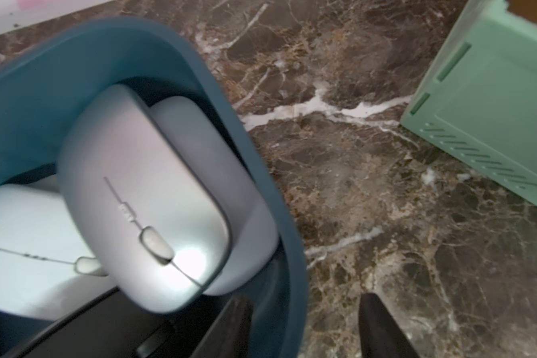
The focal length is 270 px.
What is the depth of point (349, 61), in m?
0.182
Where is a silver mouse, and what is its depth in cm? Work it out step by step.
Pixel: (149, 221)
Opposite edges: (85, 241), (187, 167)
Size in pixels = sqrt((187 - 85)^2 + (241 - 167)^2) = 126 px
Physical size: about 5.3 cm
Distance = focal length * physical size / size in pixels = 270 * 5.3 / 126 = 11.4 cm
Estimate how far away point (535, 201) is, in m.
0.149
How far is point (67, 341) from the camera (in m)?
0.104
